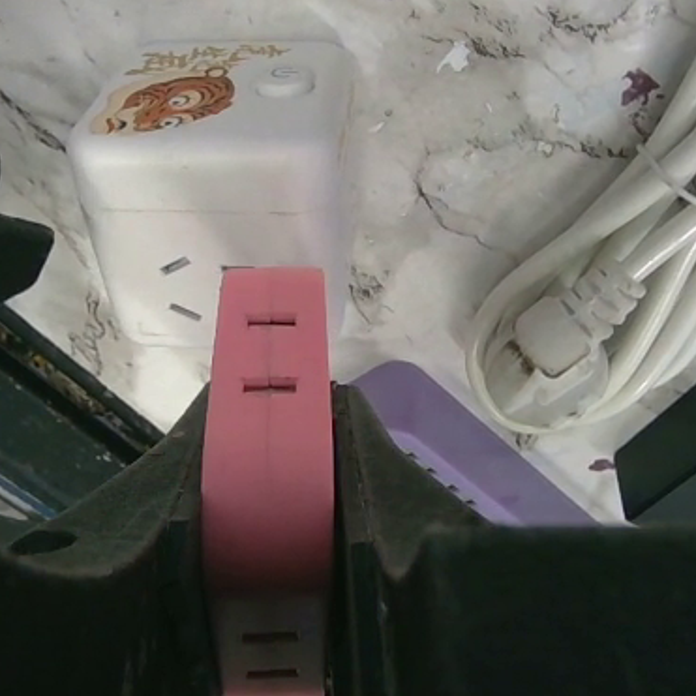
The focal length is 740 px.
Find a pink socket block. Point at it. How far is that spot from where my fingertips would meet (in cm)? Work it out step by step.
Where the fingertips would meet: at (293, 396), depth ≈ 14.9 cm
Pink socket block: at (269, 426), depth ≈ 9.6 cm
Ahead = object depth − fingertip depth = 9.6 − 14.9 = -5.3 cm
Right of the fingertips ≈ -0.1 cm
Down from the fingertips ≈ -0.3 cm
Straight-line distance = √(ahead² + right² + down²) = √((-5.3)² + (-0.1)² + (-0.3)²) = 5.3 cm
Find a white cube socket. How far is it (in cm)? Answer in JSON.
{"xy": [207, 154], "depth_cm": 14.4}
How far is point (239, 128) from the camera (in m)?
0.15
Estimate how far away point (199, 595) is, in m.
0.08
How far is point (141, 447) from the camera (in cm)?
31.8
